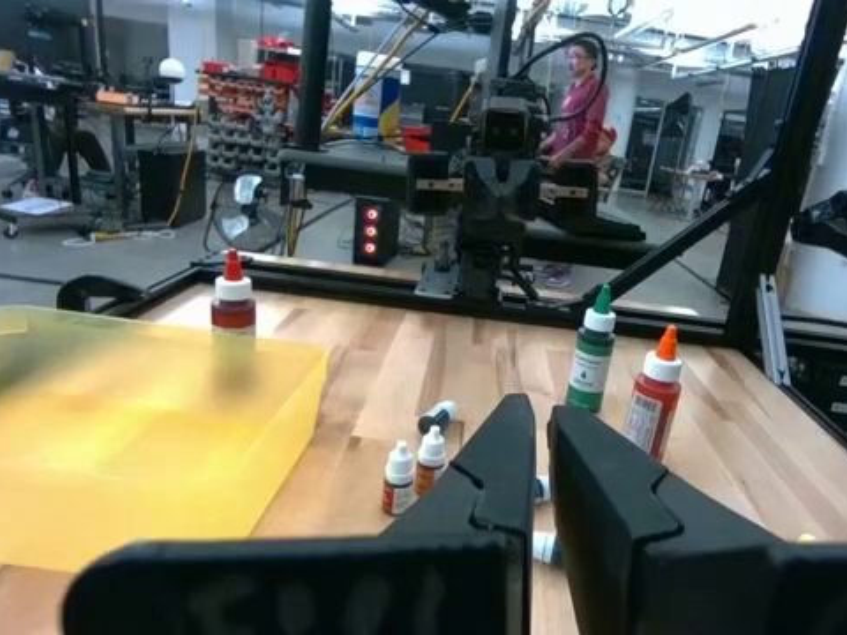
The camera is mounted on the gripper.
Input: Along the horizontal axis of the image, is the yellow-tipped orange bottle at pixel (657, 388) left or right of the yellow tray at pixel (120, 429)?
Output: right
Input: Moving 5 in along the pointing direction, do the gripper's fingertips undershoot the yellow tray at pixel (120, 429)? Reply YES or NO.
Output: YES
